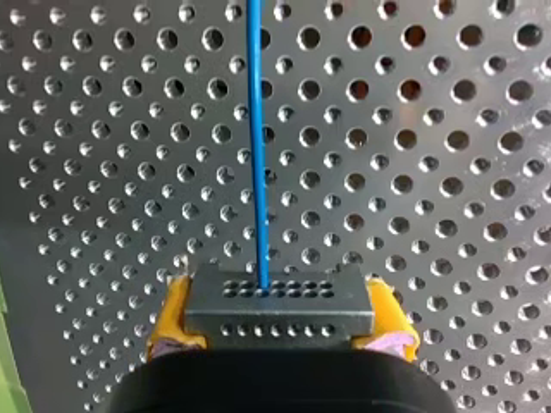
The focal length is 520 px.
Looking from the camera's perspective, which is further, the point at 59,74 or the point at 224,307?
the point at 59,74

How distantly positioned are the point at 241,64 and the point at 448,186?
10.3 cm

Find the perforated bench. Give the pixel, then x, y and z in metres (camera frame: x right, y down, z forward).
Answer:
(462, 172), at (0.078, -0.014, 0.219)

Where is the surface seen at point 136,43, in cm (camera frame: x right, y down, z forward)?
(-6.0, -7.0, 22.5)

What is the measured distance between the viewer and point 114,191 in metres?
0.261

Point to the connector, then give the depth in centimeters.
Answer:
[279, 302], 11.4 centimeters

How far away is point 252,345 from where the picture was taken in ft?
0.372

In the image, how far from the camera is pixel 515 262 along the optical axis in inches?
9.09

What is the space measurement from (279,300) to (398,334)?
27 millimetres

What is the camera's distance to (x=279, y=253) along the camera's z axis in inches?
10.23

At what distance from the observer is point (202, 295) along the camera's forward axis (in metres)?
0.117

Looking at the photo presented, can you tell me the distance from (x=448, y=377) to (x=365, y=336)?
0.178 meters

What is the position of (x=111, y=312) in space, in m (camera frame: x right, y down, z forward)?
(-0.095, 0.061, 0.299)

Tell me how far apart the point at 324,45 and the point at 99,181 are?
131 millimetres

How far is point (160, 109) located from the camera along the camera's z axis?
0.781ft

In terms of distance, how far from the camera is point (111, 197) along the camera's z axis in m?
0.263

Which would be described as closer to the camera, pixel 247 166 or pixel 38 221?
pixel 247 166

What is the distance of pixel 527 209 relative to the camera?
0.722 ft
